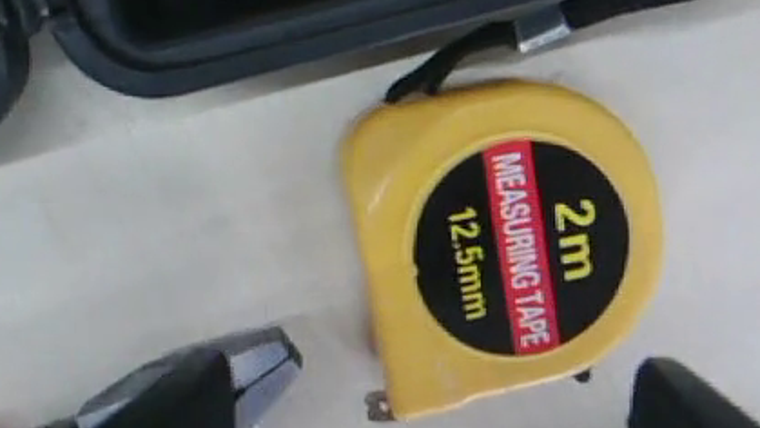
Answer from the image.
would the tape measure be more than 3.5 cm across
yes
